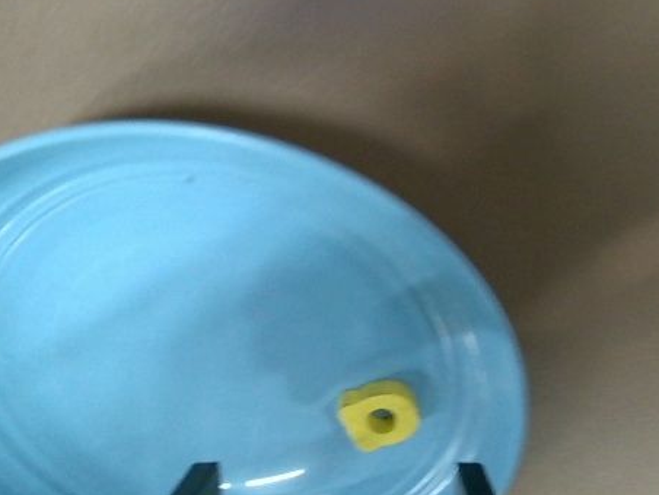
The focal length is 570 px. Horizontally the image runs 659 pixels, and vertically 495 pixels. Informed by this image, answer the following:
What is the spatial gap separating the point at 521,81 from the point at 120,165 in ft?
0.354

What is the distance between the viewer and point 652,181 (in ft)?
0.510

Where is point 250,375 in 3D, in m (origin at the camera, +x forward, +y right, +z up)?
(0.191, -0.026, -0.043)

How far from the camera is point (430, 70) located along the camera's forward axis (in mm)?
147

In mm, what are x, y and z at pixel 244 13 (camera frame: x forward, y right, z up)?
(145, -21, 58)

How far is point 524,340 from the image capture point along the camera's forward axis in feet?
0.599

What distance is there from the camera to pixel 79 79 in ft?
0.510

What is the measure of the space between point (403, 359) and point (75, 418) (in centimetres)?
11.8

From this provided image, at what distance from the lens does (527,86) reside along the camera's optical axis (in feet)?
0.482

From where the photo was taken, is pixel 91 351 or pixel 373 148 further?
pixel 91 351

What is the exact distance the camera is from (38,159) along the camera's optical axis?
0.473 ft

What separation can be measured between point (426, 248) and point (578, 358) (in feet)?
0.256

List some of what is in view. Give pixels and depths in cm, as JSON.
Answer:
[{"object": "blue plate", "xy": [121, 295], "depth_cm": 18.0}]

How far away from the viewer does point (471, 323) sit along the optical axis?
16.2 cm

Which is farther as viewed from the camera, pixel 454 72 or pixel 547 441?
pixel 547 441

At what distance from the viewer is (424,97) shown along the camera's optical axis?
15.0 centimetres

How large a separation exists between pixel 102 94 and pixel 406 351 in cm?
11.5

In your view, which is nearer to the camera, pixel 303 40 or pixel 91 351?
pixel 303 40
